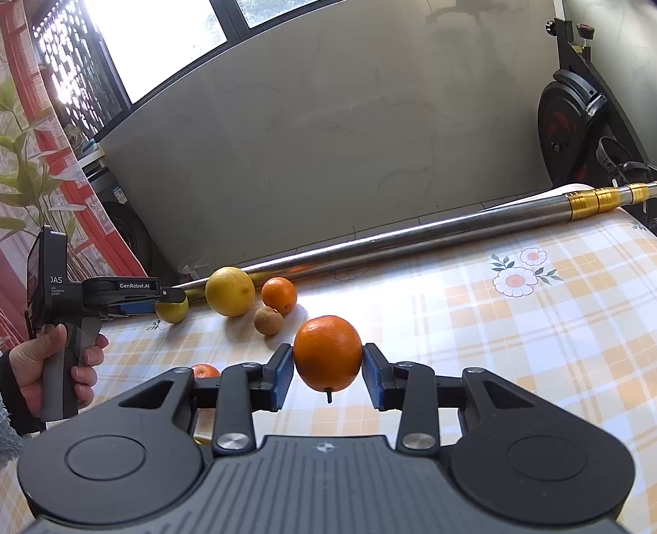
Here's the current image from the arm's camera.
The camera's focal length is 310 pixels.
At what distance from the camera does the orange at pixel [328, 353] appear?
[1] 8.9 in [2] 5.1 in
2

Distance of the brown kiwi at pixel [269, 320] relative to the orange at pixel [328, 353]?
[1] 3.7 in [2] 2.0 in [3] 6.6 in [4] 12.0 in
3

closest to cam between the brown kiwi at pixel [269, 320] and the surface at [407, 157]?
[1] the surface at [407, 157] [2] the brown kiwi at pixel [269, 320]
2

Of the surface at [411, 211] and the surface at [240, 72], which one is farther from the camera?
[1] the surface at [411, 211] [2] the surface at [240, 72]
1

